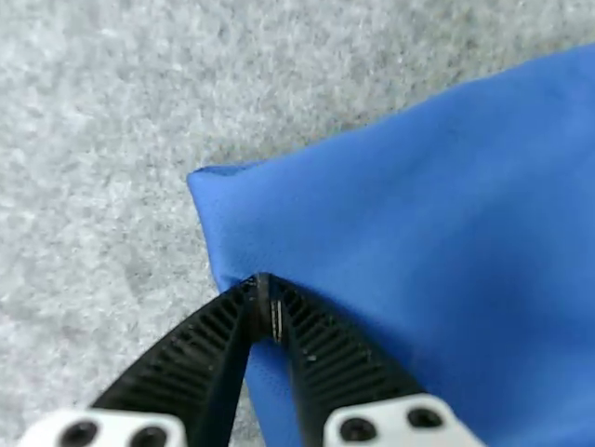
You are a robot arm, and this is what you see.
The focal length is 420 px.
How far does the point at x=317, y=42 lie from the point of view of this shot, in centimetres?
~11.5 centimetres.

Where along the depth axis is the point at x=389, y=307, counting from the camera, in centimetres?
~12.2 centimetres.

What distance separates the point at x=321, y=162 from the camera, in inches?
~4.5 inches.

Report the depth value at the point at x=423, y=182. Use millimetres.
~117 millimetres.

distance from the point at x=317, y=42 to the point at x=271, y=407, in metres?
~0.104 metres.

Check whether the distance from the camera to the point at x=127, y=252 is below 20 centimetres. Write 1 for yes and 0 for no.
1

